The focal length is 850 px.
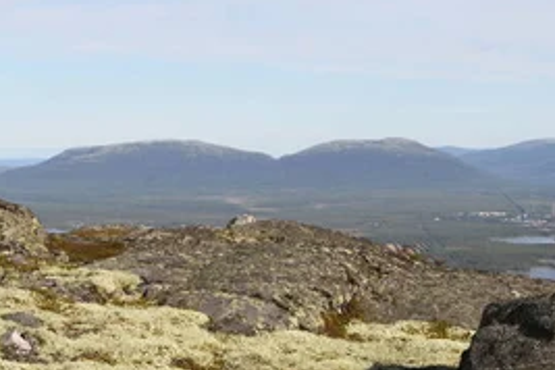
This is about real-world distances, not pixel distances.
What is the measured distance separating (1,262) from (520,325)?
102ft

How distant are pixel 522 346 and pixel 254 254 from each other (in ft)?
82.4

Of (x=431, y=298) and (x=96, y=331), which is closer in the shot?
(x=96, y=331)

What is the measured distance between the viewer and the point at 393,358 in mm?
37023

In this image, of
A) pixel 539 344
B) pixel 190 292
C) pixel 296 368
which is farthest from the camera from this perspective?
pixel 190 292

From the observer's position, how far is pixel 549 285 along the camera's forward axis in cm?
5637

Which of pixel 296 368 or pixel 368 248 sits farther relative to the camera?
pixel 368 248

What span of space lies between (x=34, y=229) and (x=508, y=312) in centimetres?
3861

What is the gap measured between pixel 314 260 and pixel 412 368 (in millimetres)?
15690

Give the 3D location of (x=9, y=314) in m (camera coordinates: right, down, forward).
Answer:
(-11.54, 5.60, 35.90)

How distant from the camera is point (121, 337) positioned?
35781 mm

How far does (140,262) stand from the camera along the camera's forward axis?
5045 centimetres

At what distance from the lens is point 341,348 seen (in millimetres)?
38294

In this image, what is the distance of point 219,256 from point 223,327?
12489mm

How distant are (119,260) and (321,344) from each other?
1737cm

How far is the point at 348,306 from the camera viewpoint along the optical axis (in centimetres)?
4688

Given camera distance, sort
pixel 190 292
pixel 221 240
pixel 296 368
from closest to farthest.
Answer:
pixel 296 368 → pixel 190 292 → pixel 221 240

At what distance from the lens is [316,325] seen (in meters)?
41.9

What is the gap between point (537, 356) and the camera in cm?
2764

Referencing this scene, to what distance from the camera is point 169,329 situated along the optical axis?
1491 inches

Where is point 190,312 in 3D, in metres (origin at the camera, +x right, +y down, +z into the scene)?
(-4.22, 6.20, 40.53)

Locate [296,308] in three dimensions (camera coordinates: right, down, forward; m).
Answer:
(0.93, 6.27, 42.48)

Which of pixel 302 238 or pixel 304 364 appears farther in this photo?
pixel 302 238
